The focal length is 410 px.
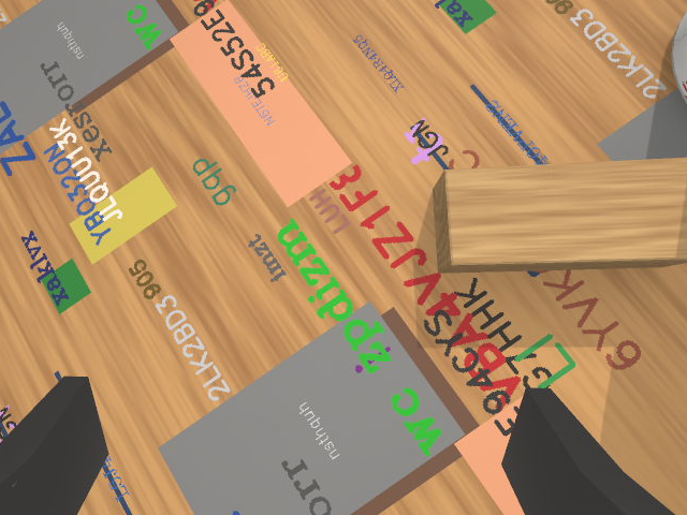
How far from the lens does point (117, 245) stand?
0.160m

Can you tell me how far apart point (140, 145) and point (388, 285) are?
118 mm

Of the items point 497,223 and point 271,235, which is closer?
point 497,223

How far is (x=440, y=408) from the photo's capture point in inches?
5.84

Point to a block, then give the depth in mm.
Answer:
(570, 217), 137 mm

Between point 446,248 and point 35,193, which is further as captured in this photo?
point 35,193

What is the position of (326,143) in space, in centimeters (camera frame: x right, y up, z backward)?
(-0.7, 4.6, -16.5)

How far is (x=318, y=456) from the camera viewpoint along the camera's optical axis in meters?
0.146

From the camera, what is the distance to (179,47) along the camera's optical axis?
17.4 centimetres

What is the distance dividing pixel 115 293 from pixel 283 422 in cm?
8.3

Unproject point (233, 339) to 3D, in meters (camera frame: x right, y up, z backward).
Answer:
(-0.042, -0.031, -0.153)

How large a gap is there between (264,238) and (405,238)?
54 millimetres

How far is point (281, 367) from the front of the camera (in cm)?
15.1

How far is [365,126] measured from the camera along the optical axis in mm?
166

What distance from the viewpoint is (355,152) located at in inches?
6.47

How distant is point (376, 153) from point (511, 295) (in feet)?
0.240

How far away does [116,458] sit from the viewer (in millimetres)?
147
